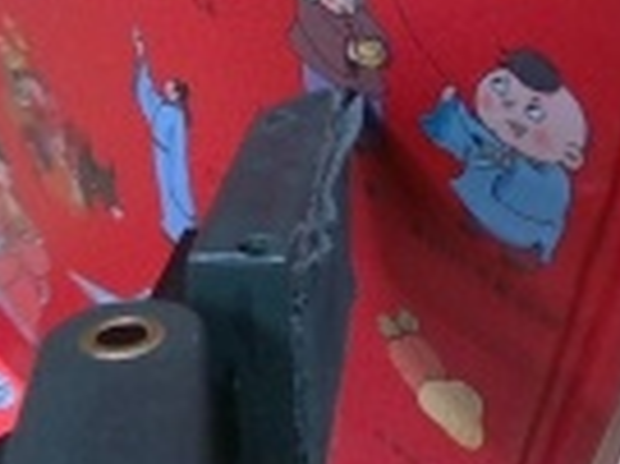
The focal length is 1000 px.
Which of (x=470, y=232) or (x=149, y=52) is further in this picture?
(x=149, y=52)

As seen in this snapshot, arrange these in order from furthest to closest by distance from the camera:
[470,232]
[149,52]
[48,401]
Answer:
1. [149,52]
2. [470,232]
3. [48,401]

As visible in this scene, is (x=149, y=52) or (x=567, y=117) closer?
(x=567, y=117)

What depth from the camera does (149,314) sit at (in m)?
0.071

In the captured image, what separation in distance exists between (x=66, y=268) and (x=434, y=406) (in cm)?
11.5

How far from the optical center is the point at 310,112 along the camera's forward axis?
0.093 m

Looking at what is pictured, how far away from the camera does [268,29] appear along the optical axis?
103mm

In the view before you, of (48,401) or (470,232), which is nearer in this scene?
(48,401)

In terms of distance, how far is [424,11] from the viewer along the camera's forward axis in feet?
0.275

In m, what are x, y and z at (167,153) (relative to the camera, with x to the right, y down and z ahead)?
(-0.021, -0.012, 0.153)

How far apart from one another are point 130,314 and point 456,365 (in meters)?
0.047

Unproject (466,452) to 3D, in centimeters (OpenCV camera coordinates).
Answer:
(1.9, 2.6, 11.9)

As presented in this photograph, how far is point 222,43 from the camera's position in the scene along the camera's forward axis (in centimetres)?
11.5

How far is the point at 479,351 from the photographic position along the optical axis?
4.00 inches

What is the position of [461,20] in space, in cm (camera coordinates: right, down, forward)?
(1.3, -1.8, 8.1)

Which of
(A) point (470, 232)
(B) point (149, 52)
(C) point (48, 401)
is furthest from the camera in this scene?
(B) point (149, 52)

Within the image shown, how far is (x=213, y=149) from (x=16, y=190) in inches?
3.60

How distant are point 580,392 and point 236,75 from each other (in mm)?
53

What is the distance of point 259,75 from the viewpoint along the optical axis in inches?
4.37

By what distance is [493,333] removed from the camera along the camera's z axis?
0.099 m

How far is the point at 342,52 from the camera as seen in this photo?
0.311 ft

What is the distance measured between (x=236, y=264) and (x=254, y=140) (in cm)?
2.0

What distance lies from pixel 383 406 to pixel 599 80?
0.229 feet
